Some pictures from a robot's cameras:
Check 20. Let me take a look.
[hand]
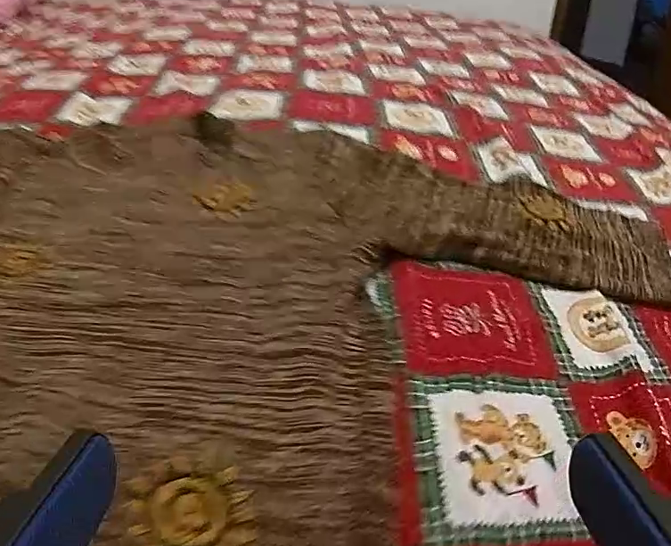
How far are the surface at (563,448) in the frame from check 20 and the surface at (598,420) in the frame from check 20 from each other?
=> 3.2 cm.
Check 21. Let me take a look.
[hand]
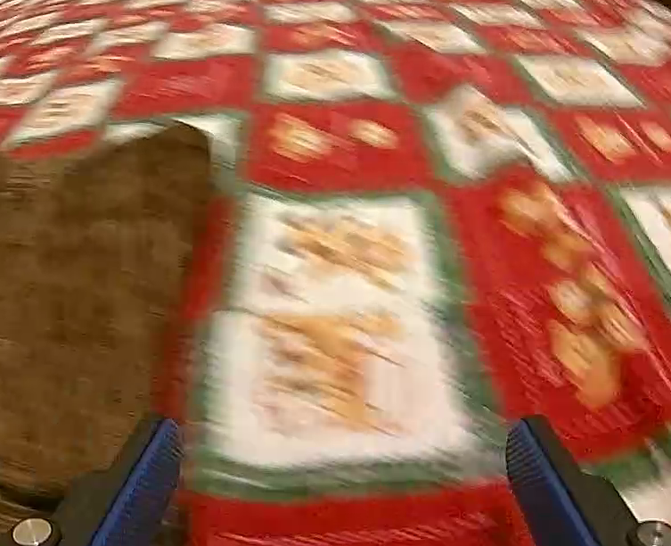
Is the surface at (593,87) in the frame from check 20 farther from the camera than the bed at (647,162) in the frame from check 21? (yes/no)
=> Yes.
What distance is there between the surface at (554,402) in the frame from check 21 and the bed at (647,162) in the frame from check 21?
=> 18.7 cm.
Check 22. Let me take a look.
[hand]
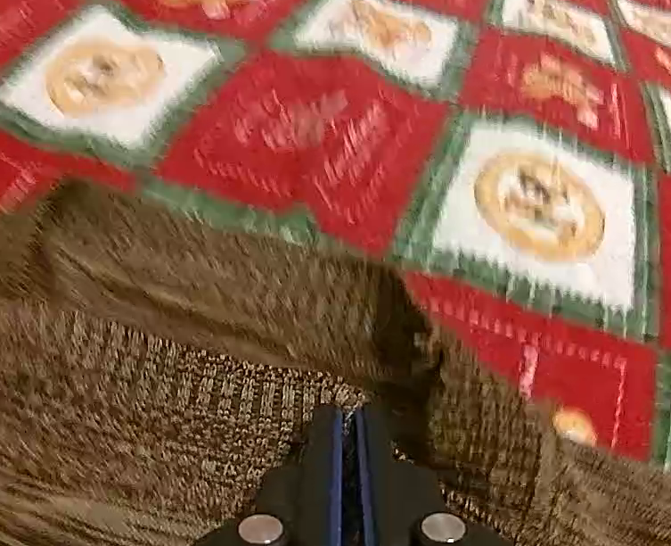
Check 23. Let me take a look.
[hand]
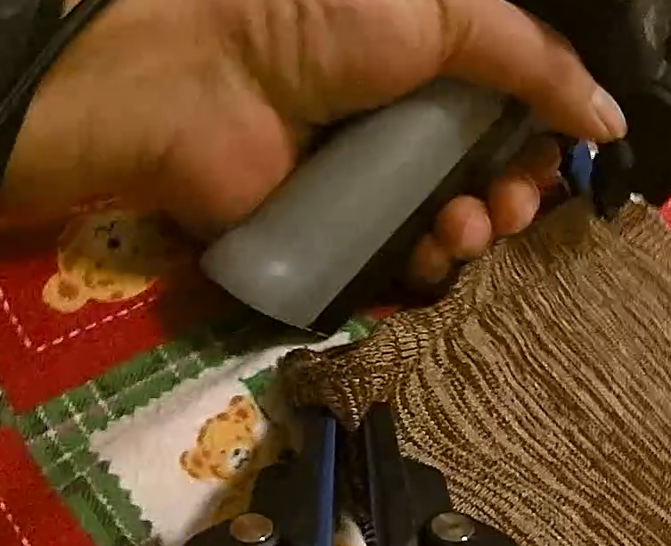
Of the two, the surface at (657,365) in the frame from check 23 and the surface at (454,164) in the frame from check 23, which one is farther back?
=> The surface at (657,365) in the frame from check 23.
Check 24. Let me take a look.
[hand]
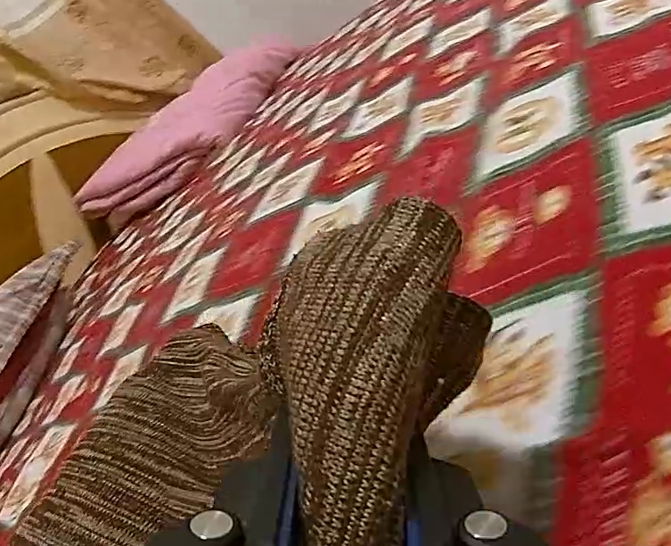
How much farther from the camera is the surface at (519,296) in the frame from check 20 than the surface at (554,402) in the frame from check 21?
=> 19.7 cm.
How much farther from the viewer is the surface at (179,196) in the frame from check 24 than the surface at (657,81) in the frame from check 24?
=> 81.7 cm.
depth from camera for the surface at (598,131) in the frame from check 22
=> 22.7 cm.
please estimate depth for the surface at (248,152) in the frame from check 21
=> 27.7 cm.
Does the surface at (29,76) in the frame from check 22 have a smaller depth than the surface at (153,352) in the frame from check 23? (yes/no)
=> No.
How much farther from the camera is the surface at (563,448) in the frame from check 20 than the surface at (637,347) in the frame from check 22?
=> 9.5 cm.
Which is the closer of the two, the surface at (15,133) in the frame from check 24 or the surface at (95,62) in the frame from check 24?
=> The surface at (15,133) in the frame from check 24.
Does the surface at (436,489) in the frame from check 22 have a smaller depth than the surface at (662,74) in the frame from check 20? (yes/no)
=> Yes.
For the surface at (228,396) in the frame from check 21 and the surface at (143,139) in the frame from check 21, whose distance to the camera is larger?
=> The surface at (143,139) in the frame from check 21.
